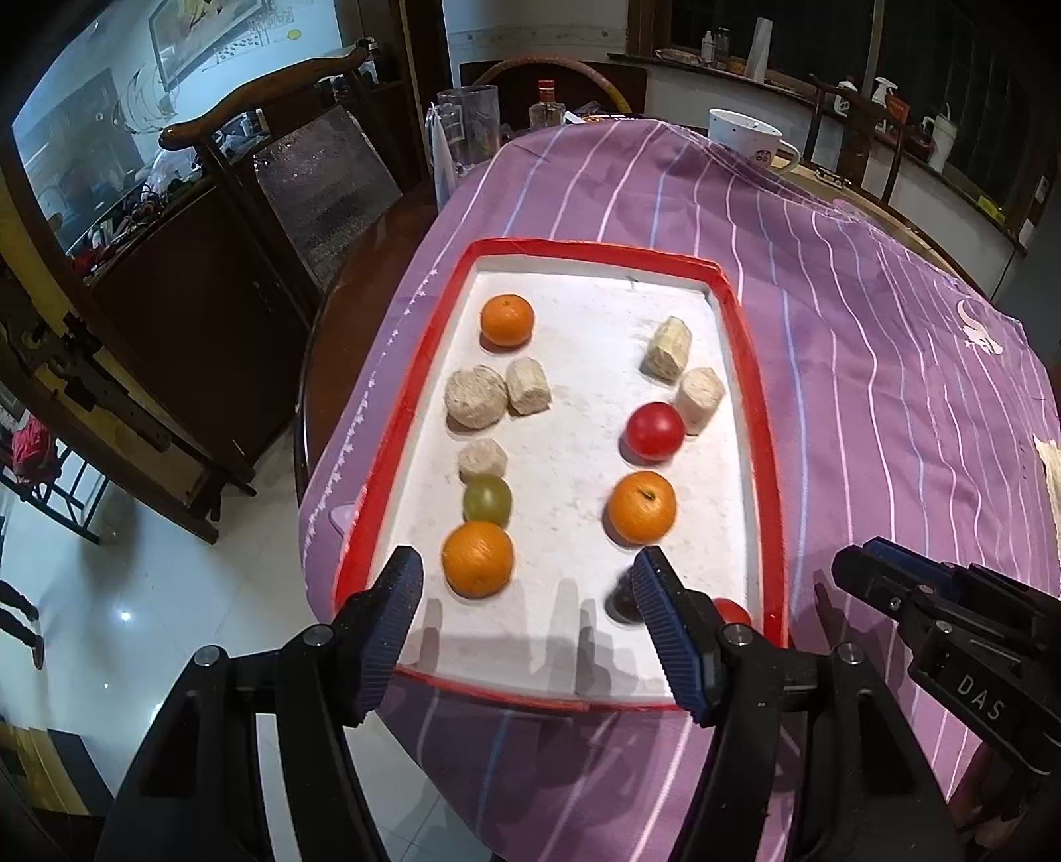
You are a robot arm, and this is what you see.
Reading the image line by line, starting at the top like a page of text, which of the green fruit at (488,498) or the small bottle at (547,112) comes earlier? the small bottle
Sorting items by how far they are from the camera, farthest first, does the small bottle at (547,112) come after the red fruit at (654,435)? no
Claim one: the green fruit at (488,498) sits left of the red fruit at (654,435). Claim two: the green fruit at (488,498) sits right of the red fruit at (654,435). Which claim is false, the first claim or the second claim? the second claim
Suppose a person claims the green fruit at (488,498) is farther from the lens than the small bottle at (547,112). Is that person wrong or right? wrong
